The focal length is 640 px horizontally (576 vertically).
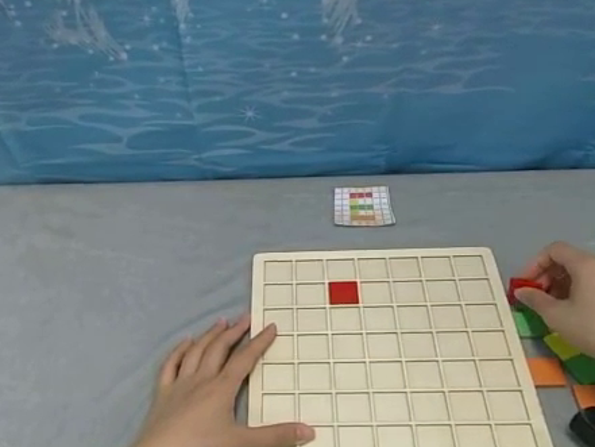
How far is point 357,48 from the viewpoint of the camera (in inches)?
22.07

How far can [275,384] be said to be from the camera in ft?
1.727

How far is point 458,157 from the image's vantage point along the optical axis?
2.309 ft

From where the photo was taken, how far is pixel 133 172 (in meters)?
0.692

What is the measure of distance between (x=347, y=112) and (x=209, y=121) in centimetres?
13.5

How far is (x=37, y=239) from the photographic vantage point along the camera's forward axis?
651mm

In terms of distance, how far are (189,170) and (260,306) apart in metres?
0.203

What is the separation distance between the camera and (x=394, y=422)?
0.503 meters

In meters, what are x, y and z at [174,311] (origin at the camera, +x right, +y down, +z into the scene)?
(-0.113, 0.090, 0.583)

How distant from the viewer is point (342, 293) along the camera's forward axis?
587 mm

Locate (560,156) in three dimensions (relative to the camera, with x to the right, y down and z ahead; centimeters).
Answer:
(27.6, -7.9, 69.6)

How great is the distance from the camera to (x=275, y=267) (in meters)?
0.609

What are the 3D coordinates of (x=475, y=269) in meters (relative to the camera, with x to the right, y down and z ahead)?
(0.161, 0.046, 0.598)

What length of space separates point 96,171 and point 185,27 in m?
0.230

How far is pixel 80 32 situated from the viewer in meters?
0.546
